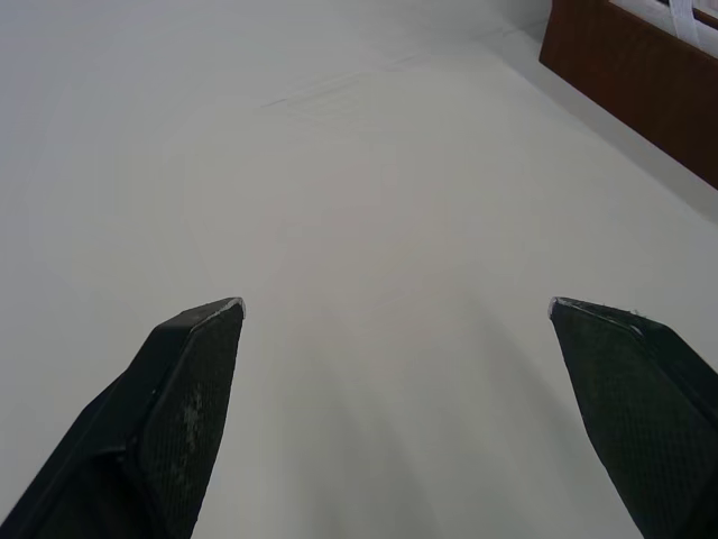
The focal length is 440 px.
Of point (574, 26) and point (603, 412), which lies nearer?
point (603, 412)

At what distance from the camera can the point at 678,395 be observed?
0.061m

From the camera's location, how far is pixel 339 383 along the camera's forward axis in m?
0.169

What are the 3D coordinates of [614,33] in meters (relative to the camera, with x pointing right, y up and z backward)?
(0.141, 0.130, -0.241)

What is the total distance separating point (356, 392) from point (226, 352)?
3.50 inches

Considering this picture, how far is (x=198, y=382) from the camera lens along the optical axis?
7.2 centimetres

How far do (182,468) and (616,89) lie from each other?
28.8 cm

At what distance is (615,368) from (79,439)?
0.273 feet

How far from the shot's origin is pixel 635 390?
0.071 meters

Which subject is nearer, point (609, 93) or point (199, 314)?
point (199, 314)

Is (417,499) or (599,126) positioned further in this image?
(599,126)

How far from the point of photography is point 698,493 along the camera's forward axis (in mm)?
60

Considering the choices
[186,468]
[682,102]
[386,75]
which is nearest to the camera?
[186,468]

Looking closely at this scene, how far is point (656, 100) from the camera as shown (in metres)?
0.234

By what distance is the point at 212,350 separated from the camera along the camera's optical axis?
0.261ft

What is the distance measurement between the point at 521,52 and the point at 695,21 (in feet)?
0.382

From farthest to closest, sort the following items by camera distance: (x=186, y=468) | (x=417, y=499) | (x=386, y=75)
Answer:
(x=386, y=75) → (x=417, y=499) → (x=186, y=468)

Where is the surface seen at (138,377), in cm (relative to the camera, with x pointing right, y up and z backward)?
(-3.1, -1.5, -6.2)

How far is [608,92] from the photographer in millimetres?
258

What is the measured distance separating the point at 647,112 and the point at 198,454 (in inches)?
10.87

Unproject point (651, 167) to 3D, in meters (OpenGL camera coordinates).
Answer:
(0.157, 0.054, -0.234)

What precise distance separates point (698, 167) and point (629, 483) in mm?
220

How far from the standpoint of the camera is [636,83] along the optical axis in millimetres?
240
